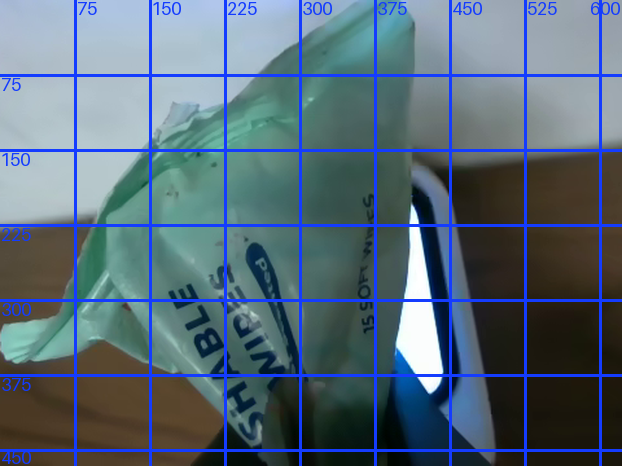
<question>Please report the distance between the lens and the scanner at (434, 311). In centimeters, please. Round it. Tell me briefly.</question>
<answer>Approximately 15 cm.</answer>
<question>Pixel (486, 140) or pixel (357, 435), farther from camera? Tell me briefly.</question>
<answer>Probably pixel (486, 140).</answer>
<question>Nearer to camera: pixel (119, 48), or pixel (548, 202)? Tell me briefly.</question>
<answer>Pixel (119, 48), it seems.</answer>
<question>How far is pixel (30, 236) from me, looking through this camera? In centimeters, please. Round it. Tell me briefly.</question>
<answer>That's 31 cm.</answer>
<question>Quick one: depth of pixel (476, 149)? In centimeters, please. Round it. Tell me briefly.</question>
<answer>Its depth is about 23 cm.</answer>
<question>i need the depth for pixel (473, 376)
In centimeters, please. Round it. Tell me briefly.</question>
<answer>Depth: 14 cm.</answer>
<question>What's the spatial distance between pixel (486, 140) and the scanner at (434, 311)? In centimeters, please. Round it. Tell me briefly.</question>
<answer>Roughly 12 cm in a straight line.</answer>
